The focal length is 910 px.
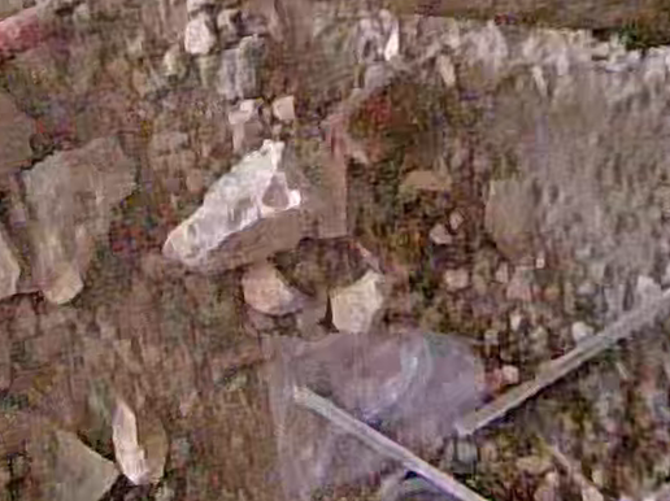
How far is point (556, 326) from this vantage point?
703 millimetres

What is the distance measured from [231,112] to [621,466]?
1.258ft

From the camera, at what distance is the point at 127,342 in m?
0.649

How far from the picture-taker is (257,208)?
0.621m

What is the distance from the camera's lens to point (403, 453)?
665 millimetres

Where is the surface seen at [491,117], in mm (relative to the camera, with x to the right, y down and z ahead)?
(116, -100, 721)

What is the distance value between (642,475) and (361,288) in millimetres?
240

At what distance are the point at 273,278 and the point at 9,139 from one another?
212 millimetres

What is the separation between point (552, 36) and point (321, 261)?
24.8cm

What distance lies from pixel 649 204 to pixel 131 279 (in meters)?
0.389

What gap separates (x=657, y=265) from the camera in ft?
2.354

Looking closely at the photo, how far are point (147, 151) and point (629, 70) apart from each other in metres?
0.367

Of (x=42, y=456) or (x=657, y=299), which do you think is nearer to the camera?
(x=42, y=456)

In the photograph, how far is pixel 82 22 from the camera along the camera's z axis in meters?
0.665

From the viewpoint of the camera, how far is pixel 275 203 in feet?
2.045

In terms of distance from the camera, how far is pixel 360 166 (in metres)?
0.692

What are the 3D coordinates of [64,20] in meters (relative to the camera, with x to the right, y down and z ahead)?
(-0.199, -0.171, 0.659)

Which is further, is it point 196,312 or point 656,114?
point 656,114

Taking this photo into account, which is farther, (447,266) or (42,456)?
(447,266)

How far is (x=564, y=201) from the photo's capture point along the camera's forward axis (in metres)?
0.721

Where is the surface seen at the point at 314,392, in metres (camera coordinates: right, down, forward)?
(-0.015, 0.104, 0.670)
